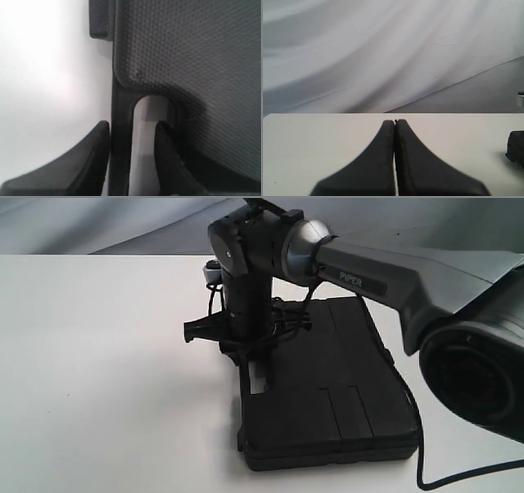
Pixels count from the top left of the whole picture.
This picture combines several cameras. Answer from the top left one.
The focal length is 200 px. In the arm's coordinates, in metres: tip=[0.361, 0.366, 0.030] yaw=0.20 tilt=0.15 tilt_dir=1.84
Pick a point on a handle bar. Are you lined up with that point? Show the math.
Handle bar: pixel (121, 139)
Going straight down, the gripper lands at: (132, 146)
Gap right in the picture: about -0.007 m
Gap up in the picture: about 0.006 m
Picture right, in the arm's axes = (cos(yaw), sin(yaw)) = (cos(0.20), sin(0.20)) = (0.980, 0.199)
Picture up, in the arm's axes = (-sin(yaw), cos(yaw)) = (-0.199, 0.980)
Move = gap right * picture right + gap up * picture up = -0.007 * (0.980, 0.199) + 0.006 * (-0.199, 0.980) = (-0.008, 0.004) m
Goal = tip + move = (0.361, 0.366) + (-0.008, 0.004) = (0.353, 0.370) m
Distance to move = sqrt((-0.008)^2 + 0.004^2) = 0.009 m
Lined up (within 0.02 m)? 0.009 < 0.02, so yes
